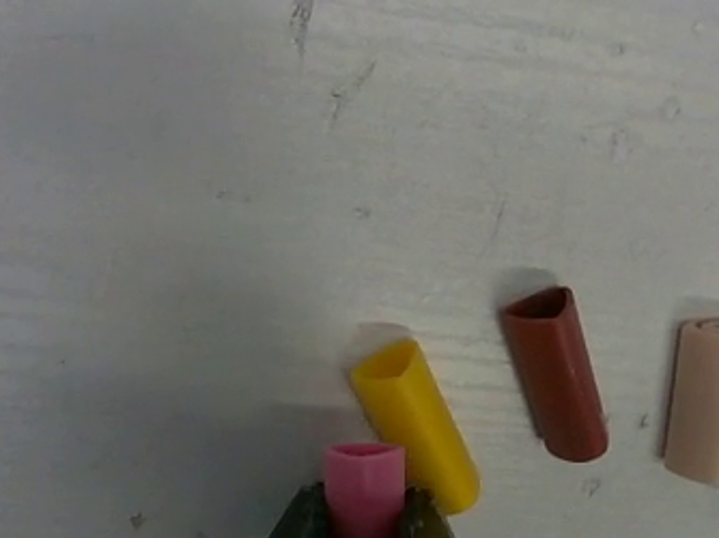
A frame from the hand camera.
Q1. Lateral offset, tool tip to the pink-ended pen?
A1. left: 0.2cm

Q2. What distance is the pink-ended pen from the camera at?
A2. 12.7cm

